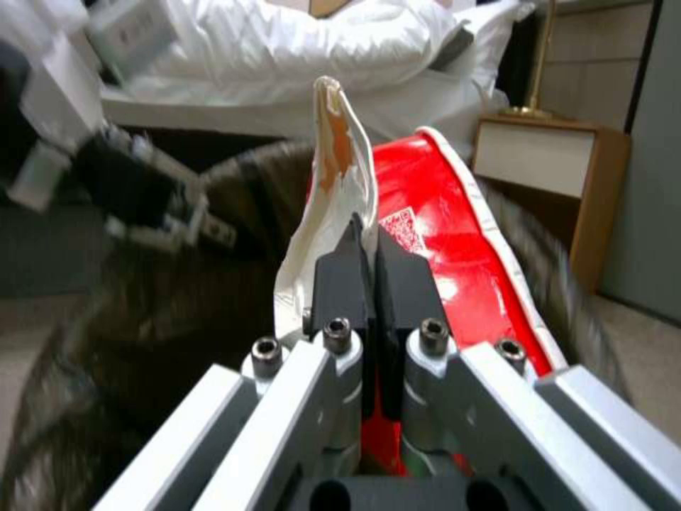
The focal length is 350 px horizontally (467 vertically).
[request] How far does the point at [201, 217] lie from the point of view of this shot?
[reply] About 22.1 centimetres.
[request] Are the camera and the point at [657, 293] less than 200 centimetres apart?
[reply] Yes.
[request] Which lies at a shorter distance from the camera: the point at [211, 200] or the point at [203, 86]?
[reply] The point at [211, 200].
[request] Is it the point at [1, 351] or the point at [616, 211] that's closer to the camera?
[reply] The point at [1, 351].
